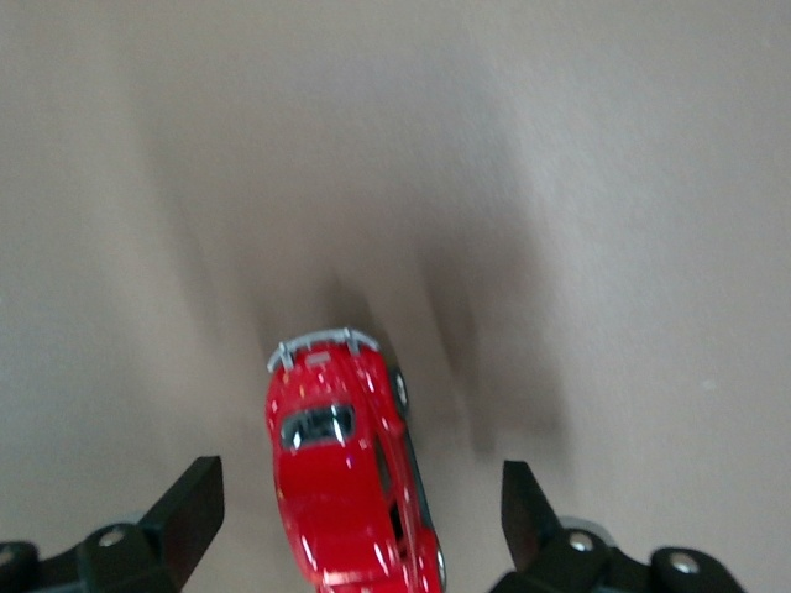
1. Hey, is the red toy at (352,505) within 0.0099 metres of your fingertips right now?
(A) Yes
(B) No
(B)
